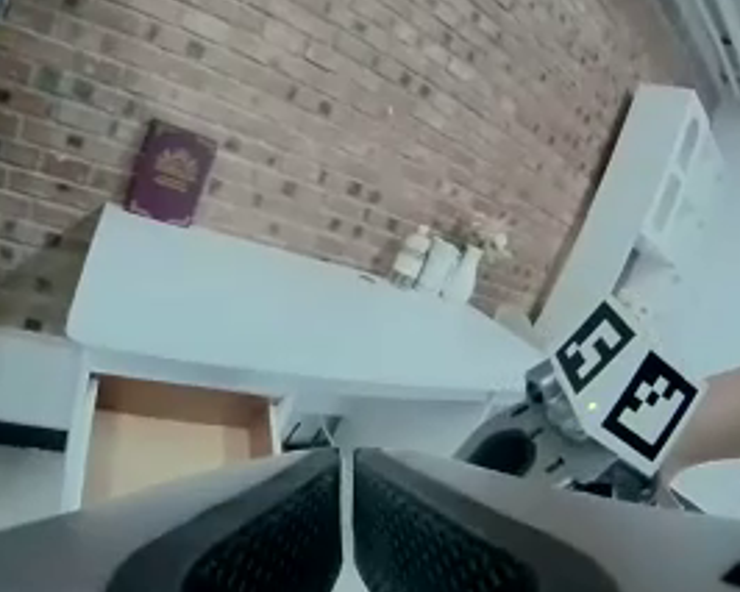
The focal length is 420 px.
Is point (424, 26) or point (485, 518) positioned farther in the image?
point (424, 26)

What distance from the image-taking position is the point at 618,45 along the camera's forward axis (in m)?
1.546

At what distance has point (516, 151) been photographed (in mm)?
1462

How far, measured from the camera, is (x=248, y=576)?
6.8cm

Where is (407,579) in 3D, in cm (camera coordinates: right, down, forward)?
(0.9, 6.2, 8.5)

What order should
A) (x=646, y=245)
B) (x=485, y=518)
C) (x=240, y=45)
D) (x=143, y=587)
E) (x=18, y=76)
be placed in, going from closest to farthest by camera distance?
1. (x=143, y=587)
2. (x=485, y=518)
3. (x=18, y=76)
4. (x=240, y=45)
5. (x=646, y=245)

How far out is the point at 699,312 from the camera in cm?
227.5

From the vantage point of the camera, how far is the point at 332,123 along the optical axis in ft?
3.485

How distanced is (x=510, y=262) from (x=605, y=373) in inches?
60.88

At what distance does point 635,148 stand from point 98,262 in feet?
6.572

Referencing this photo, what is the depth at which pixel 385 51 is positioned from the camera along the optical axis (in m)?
1.042

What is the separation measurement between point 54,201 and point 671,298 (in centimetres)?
290.2

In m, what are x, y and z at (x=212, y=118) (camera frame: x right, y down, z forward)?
(-0.373, -0.422, 0.900)

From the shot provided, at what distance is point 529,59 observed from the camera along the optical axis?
1.317 meters

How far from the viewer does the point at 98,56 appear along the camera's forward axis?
2.322 ft

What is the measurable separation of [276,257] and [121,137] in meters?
0.480

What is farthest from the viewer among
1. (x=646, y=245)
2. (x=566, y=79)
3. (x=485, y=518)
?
(x=646, y=245)

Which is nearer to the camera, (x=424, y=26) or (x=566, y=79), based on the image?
(x=424, y=26)

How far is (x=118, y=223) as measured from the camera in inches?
30.56

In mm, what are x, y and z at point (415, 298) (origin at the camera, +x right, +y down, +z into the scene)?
(139, 10, 1268)

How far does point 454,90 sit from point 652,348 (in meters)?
1.208

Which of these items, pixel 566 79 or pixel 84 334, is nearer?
pixel 84 334

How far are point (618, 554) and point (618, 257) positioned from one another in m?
1.903
